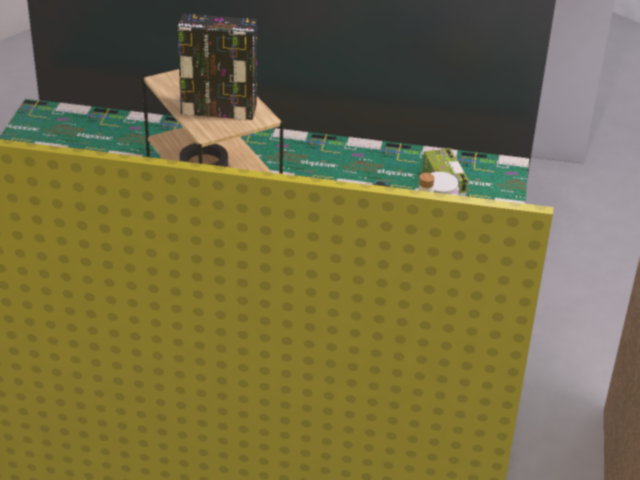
> What's the distance to the box near (217,66) from the camera position? Reply in plain English.
Around 8.6 feet.
> Looking at this photo, what's the depth of the spot at pixel (424,134)? Reply in plain English.
10.9 feet from the camera.
> In this picture, how far from the camera is the spot at pixel (7,66)? Reply in plain English.
It's 16.6 feet away.
> The spot at pixel (126,87) vs the spot at pixel (85,263): is the first one nearer the camera? (yes/no)
No
> From the camera's point of view, which is nearer: the spot at pixel (236,77) or the spot at pixel (424,159)? Reply in plain English.
The spot at pixel (236,77), it seems.
> Kindly provide the distance between the box near (217,66) and the spot at pixel (424,159). Reply in plain English.
Approximately 2.1 feet.
> Tell me the distance from the viewpoint to the spot at pixel (76,451). Reply in plain English.
Estimated at 8.8 feet.
